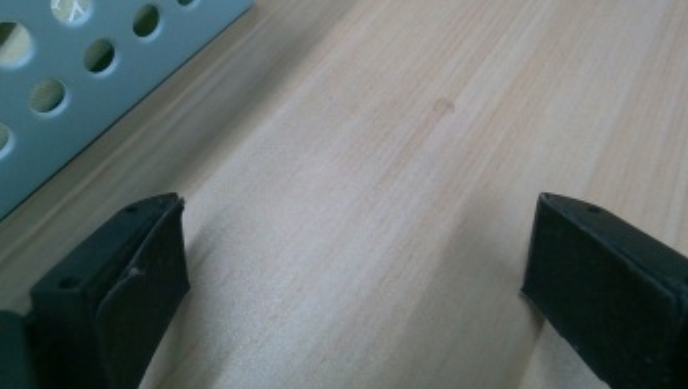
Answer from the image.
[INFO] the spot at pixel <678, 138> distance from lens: 13 centimetres.
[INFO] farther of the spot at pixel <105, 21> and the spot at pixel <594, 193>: The spot at pixel <594, 193>.
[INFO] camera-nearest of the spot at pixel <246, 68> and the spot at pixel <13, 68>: The spot at pixel <13, 68>.
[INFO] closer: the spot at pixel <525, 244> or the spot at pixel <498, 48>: The spot at pixel <525, 244>.
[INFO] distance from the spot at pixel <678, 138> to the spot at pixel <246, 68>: 13 centimetres.
